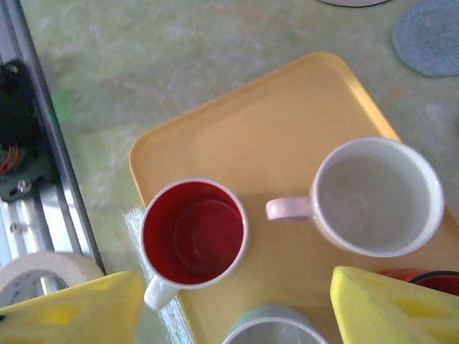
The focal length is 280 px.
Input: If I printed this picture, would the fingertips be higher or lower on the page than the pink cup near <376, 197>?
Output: Lower
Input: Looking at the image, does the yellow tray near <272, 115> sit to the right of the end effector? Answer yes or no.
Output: Yes
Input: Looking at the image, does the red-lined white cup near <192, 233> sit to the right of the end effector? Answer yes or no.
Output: No
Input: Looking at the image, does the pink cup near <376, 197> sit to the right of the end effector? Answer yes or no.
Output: Yes
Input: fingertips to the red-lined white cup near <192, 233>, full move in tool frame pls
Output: Left 1.7 inches; down 4.1 inches; forward 6.5 inches
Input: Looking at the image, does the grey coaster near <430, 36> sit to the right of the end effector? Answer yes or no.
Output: Yes
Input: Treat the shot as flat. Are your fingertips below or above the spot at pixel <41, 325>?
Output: Above
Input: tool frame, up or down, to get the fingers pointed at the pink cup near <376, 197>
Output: Down
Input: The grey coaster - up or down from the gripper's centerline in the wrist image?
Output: Up
